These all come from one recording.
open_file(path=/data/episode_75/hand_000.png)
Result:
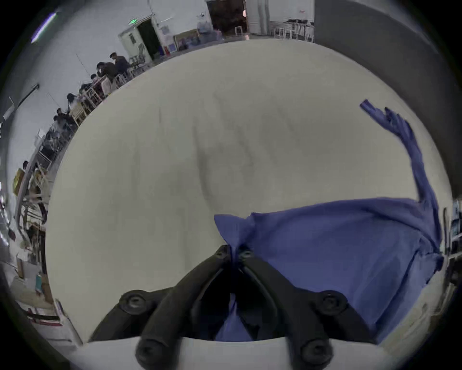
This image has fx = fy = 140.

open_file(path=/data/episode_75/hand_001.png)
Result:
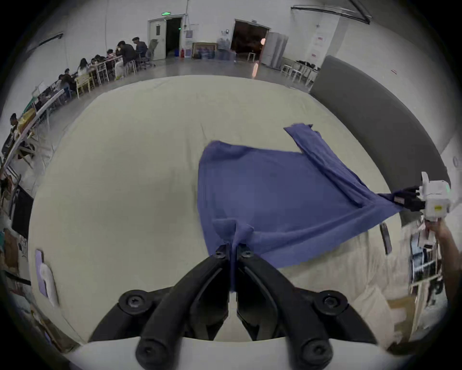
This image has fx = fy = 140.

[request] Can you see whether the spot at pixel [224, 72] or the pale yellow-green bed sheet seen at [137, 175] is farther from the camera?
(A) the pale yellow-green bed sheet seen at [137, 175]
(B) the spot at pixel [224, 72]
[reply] (B) the spot at pixel [224, 72]
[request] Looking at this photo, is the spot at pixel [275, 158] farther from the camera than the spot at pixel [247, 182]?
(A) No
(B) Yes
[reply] (B) Yes
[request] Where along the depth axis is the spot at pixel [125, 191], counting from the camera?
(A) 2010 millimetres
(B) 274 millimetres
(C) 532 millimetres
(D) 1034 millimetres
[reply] (B) 274 millimetres
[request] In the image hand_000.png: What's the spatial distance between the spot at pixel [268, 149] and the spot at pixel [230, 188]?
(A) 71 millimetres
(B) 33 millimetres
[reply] (A) 71 millimetres
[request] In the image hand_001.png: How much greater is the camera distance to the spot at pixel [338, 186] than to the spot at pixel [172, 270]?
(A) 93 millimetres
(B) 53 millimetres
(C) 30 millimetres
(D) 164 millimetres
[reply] (D) 164 millimetres
